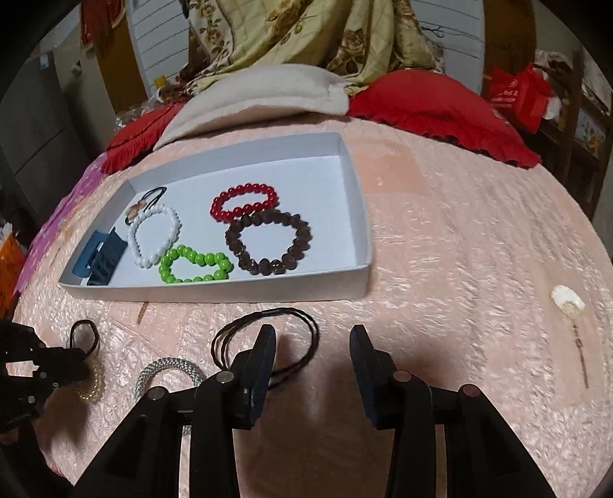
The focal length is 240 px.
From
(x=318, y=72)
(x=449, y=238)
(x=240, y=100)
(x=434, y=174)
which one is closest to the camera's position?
(x=449, y=238)

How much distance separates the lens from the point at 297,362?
12.8 cm

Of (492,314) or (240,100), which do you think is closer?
(492,314)

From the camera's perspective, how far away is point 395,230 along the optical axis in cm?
18.2

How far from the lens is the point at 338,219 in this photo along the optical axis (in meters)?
0.20

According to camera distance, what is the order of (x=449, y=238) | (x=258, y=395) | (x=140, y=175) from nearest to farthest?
(x=258, y=395) → (x=449, y=238) → (x=140, y=175)

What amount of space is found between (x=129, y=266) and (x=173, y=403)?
7.93 inches

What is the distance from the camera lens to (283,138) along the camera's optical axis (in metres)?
0.26

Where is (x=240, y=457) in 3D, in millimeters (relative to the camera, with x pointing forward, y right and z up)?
(96, -37, -102)

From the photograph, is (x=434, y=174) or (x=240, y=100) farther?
(x=240, y=100)

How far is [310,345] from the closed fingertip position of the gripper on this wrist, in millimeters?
9

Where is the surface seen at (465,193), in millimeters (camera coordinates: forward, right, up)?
(207, 172, 86)

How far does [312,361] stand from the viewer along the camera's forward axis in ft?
0.42

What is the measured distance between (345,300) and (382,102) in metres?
0.40

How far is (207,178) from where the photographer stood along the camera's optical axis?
0.27 m

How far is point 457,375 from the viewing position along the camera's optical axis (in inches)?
4.31

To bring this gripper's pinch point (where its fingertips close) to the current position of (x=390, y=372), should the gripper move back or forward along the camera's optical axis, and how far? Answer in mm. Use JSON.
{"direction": "back", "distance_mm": 47}

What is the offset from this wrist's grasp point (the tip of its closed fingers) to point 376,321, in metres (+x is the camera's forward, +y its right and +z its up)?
(0.010, 0.041, 0.006)

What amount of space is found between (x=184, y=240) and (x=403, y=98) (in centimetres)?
41.8

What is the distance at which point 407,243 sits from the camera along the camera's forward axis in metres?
0.17

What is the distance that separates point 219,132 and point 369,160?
33.4 cm

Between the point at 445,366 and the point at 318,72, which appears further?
the point at 318,72

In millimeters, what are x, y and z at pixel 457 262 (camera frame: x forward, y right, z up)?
(156, 115, 8)

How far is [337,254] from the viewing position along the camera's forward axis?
0.568ft

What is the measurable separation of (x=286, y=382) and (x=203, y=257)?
118 millimetres

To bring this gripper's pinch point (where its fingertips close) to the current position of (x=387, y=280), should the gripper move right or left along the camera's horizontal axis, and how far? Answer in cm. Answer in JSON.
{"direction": "right", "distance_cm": 5.2}
